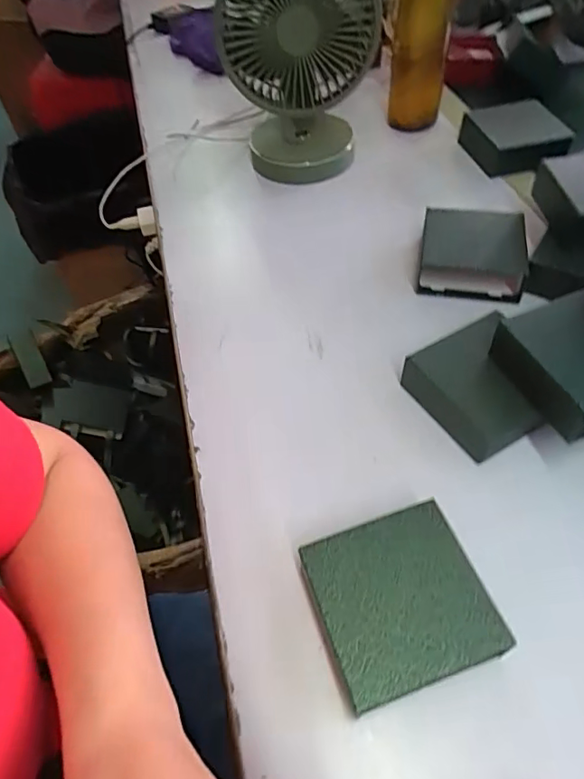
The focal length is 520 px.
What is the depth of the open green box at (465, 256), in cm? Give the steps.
Edge pixels: (419, 256), (528, 255)
Actual size ≈ 10.2 cm
Size in the image = √((528 - 419)² + (256 - 255)²) = 109 px
Depth = focal length × actual size / size in the image = 520 × 10.2 / 109 = 48.7 cm
